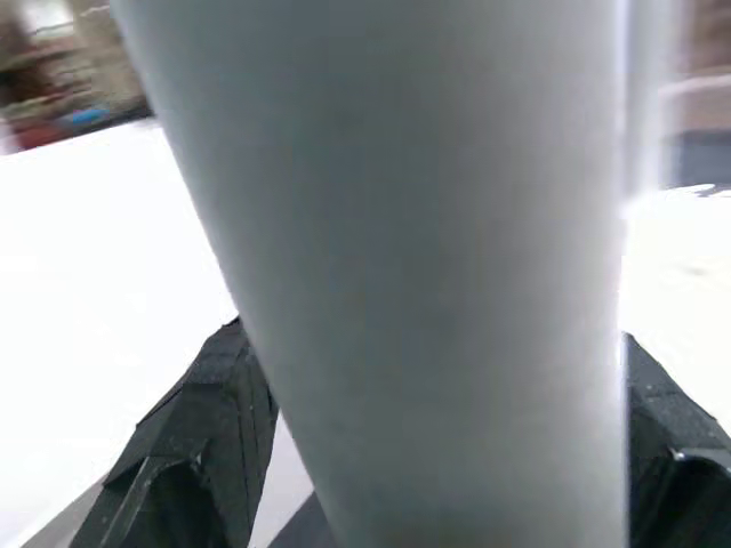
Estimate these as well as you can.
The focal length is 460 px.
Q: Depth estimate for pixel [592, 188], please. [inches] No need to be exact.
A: 2 in.
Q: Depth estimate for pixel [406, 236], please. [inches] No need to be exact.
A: 2 in.
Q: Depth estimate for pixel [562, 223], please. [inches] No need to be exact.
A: 2 in.
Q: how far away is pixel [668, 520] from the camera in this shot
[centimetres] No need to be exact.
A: 6 cm.
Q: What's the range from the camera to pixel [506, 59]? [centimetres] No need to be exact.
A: 4 cm.
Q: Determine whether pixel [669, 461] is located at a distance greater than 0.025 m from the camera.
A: Yes.
